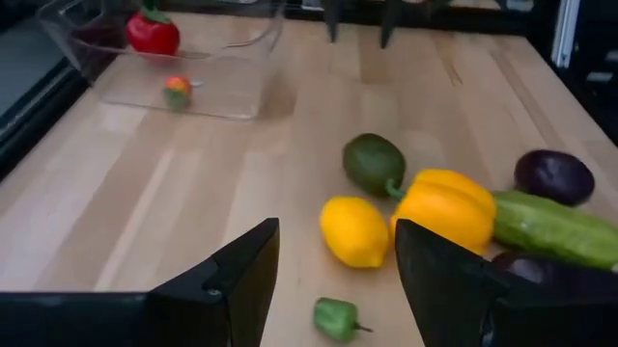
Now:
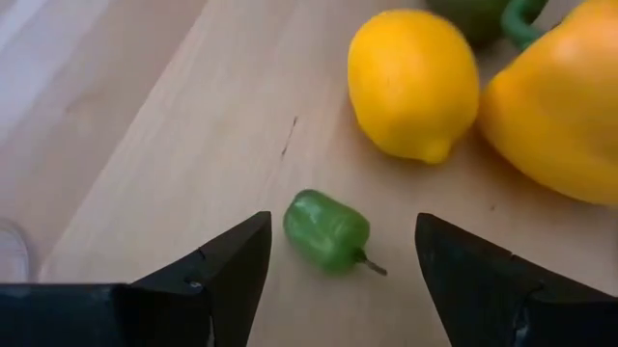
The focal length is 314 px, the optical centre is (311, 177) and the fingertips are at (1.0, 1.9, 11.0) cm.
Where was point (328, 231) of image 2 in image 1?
[338, 316]
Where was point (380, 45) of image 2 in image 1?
[336, 216]
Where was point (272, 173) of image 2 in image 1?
[297, 294]
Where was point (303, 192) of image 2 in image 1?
[319, 299]
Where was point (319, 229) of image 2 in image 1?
[333, 316]
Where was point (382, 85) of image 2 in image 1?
[343, 235]
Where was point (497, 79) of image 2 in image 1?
[392, 218]
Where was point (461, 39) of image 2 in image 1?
[372, 207]
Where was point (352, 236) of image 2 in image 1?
[350, 315]
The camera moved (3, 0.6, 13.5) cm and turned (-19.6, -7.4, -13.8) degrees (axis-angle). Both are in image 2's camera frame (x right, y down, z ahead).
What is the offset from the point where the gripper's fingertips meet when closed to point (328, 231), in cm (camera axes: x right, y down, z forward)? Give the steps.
Same point in image 1: (338, 316)
Lens distortion: small
With the camera's turn undone = (338, 316) rotated by (19.6, 7.4, 13.8) degrees = (356, 209)
Shift in x = 356 - 328 = 28 px
Pixels from centre = 356 - 311 = 45 px
Depth = (focal length · move right - pixels from centre · move ahead) / shift = (314 · 3 - 45 · 13.5) / 28 = (942 - 607.5) / 28 = 334.5 / 28 = 11.9 cm
Right of the camera = (x - centre x) · depth / focal length = (328 - 311) · 11.9 / 314 = 0.6 cm
Down from the camera = (y - centre y) · depth / focal length = (231 - 177) · 11.9 / 314 = 2.0 cm
Offset = (right, down, depth) - fingertips = (0.6, 2.0, 11.9) - (1.0, 1.9, 11.0) = (-0.4, 0.1, 0.9) cm
Would the fingertips close on that exact spot? maybe
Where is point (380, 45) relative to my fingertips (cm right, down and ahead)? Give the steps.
Same point in image 1: (336, 216)
Lens distortion: small
With the camera's turn undone = (336, 216) rotated by (19.6, 7.4, 13.8) degrees = (381, 118)
Shift in y = 118 - 45 = 73 px
Pixels from centre = 118 - 177 = -59 px
Depth = (focal length · move down - pixels from centre · move ahead) / shift = (314 · 0.6 - (-59) · 13.5) / 73 = (188.4 - (-796.5)) / 73 = 984.9 / 73 = 13.5 cm
Right of the camera = (x - centre x) · depth / focal length = (380 - 311) · 13.5 / 314 = 3.0 cm
Down from the camera = (y - centre y) · depth / focal length = (45 - 177) · 13.5 / 314 = -5.7 cm
Offset = (right, down, depth) - fingertips = (3.0, -5.7, 13.5) - (1.0, 1.9, 11.0) = (2.0, -7.6, 2.5) cm
Would the fingertips close on that exact spot? no
